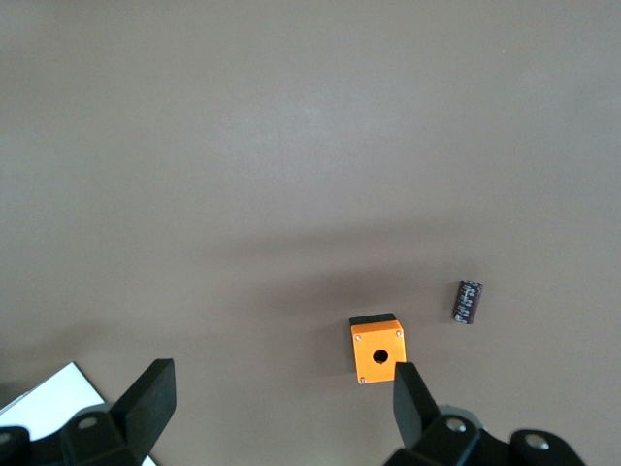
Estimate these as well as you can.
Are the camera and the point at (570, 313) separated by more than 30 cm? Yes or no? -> yes
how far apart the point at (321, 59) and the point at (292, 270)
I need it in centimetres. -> Approximately 31.2 cm.
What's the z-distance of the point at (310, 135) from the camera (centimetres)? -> The depth is 55.1 cm.
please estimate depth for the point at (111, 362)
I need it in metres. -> Close to 0.610 m.
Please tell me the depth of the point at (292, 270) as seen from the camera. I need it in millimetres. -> Approximately 583 mm.
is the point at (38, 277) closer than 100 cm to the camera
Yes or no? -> yes
